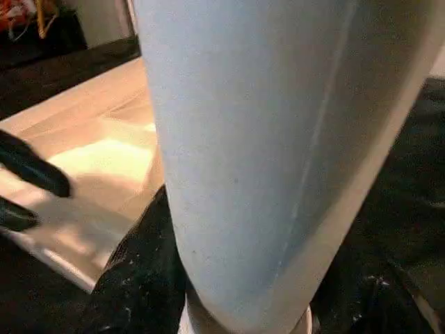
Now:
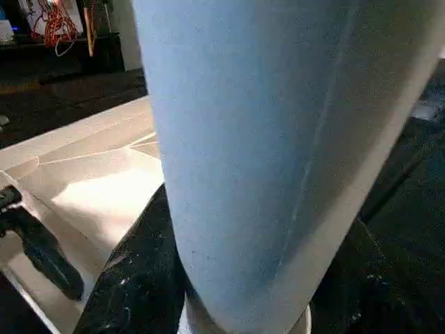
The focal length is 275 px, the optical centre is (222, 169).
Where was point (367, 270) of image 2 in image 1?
on the gripper
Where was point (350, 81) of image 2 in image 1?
on the gripper
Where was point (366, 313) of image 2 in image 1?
on the gripper
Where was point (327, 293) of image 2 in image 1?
on the gripper
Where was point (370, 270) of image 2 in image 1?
on the gripper
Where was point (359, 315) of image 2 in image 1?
on the gripper
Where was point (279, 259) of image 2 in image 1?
on the gripper
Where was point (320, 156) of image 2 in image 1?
on the gripper
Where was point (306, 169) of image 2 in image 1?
on the gripper
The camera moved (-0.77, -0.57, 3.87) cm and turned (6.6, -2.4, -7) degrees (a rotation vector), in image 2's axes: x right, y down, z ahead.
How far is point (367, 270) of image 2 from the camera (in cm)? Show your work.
Match in image 1: it moves with the camera, so can't triangulate
Depth ≈ 6.6 cm
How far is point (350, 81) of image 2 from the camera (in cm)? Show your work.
Match in image 1: it moves with the camera, so can't triangulate
Depth ≈ 3.8 cm
